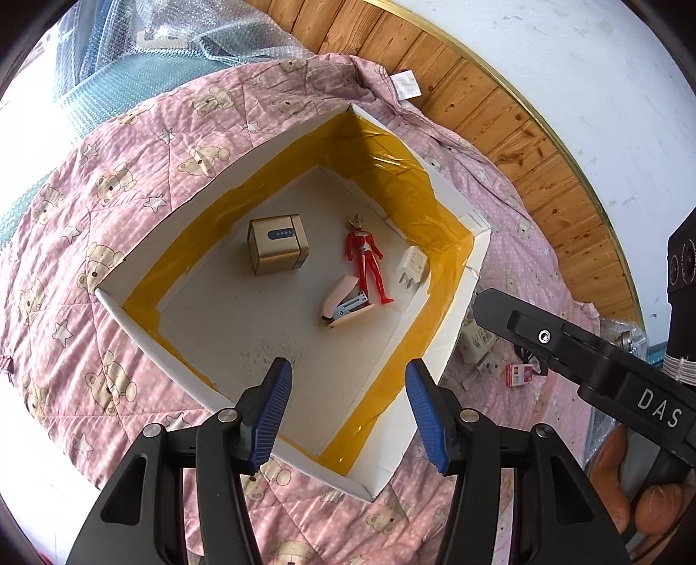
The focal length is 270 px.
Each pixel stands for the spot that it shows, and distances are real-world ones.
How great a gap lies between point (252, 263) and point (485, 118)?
1.748 feet

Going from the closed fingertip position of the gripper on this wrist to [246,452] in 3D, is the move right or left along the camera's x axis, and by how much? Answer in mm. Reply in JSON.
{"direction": "left", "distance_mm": 29}

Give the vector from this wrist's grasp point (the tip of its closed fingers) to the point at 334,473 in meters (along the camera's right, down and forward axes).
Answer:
(-0.009, 0.088, 0.022)

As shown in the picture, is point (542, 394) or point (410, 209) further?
point (542, 394)

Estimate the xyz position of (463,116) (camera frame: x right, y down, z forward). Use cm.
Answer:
(24.6, -37.8, 43.5)

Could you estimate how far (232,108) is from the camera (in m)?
0.296

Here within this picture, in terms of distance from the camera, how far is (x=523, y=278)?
498 millimetres

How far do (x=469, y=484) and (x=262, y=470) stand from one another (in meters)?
0.243

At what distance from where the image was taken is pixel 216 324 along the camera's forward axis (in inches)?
9.58

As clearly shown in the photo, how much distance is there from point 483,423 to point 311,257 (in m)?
0.266

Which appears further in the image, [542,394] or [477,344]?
[542,394]

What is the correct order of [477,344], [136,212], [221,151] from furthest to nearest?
[477,344]
[221,151]
[136,212]

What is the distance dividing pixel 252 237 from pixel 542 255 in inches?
25.26

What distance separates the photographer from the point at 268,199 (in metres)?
0.290

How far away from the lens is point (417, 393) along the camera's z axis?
98mm

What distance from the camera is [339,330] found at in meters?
0.295

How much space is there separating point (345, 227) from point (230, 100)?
0.893 feet

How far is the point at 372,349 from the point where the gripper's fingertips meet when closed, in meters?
0.180

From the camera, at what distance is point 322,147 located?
296 millimetres

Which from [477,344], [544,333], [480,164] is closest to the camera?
[544,333]

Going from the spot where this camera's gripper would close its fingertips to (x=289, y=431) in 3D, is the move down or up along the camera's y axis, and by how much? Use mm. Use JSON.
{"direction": "down", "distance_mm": 104}

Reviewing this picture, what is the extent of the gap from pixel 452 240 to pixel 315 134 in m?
0.215

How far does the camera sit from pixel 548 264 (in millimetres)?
540

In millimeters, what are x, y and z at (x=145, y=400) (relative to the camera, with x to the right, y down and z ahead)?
(-199, 105, 190)

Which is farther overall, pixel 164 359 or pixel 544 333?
pixel 164 359

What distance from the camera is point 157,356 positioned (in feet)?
0.389

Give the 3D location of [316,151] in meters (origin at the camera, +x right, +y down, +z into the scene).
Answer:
(-0.039, -0.176, 0.292)
